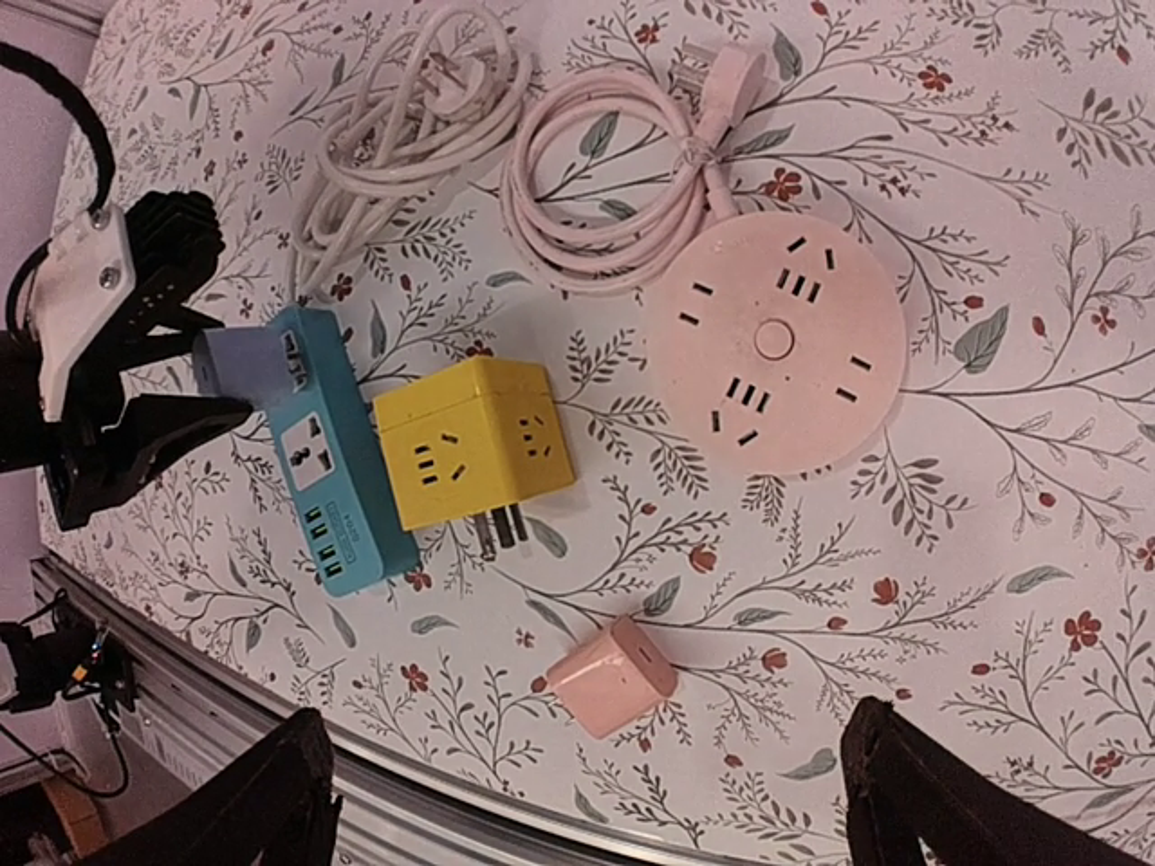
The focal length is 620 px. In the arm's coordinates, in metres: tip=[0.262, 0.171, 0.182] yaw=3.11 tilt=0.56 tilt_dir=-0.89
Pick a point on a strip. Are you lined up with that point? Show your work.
Strip: at (334, 479)
Going straight down, the gripper lands at: (742, 543)
Offset right in the picture: about -0.196 m
Offset up in the picture: about 0.028 m
Picture right, in the arm's axes = (cos(yaw), sin(yaw)) = (cos(3.11), sin(3.11)) = (-1.000, 0.032)
Picture up, in the arm's axes = (-sin(yaw), cos(yaw)) = (-0.032, -1.000)
Move = offset right * picture right + offset up * picture up = -0.196 * (-1.000, 0.032) + 0.028 * (-0.032, -1.000) = (0.195, -0.034) m
Target = tip + move = (0.262, 0.171) + (0.195, -0.034) = (0.457, 0.137) m
Distance to move = sqrt(0.195^2 + (-0.034)^2) = 0.198 m
Lined up (within 0.02 m)? 0.198 >= 0.02, so no
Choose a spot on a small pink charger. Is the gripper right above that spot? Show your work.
Small pink charger: at (610, 677)
Going straight down, the gripper lands at: (742, 543)
Offset right in the picture: about -0.050 m
Offset up in the picture: about -0.056 m
Picture right, in the arm's axes = (cos(yaw), sin(yaw)) = (cos(3.11), sin(3.11)) = (-1.000, 0.032)
Picture up, in the arm's axes = (-sin(yaw), cos(yaw)) = (-0.032, -1.000)
Move = offset right * picture right + offset up * picture up = -0.050 * (-1.000, 0.032) + (-0.056) * (-0.032, -1.000) = (0.052, 0.054) m
Target = tip + move = (0.262, 0.171) + (0.052, 0.054) = (0.314, 0.225) m
Distance to move = sqrt(0.052^2 + 0.054^2) = 0.075 m
Lined up (within 0.02 m)? 0.075 >= 0.02, so no
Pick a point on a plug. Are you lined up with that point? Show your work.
Plug: at (235, 361)
Going straight down, the gripper lands at: (742, 543)
Offset right in the picture: about -0.219 m
Offset up in the picture: about 0.087 m
Picture right, in the arm's axes = (cos(yaw), sin(yaw)) = (cos(3.11), sin(3.11)) = (-1.000, 0.032)
Picture up, in the arm's axes = (-sin(yaw), cos(yaw)) = (-0.032, -1.000)
Move = offset right * picture right + offset up * picture up = -0.219 * (-1.000, 0.032) + 0.087 * (-0.032, -1.000) = (0.216, -0.094) m
Target = tip + move = (0.262, 0.171) + (0.216, -0.094) = (0.478, 0.077) m
Distance to move = sqrt(0.216^2 + (-0.094)^2) = 0.236 m
Lined up (within 0.02 m)? 0.236 >= 0.02, so no
